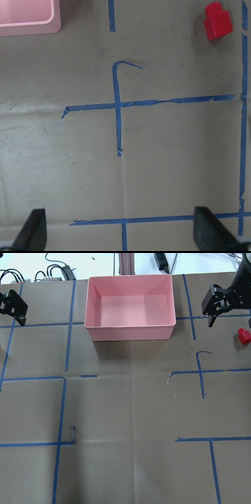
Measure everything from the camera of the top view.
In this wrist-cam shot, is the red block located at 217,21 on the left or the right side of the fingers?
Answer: Right.
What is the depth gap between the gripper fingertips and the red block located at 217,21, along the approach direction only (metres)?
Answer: 0.27 m.
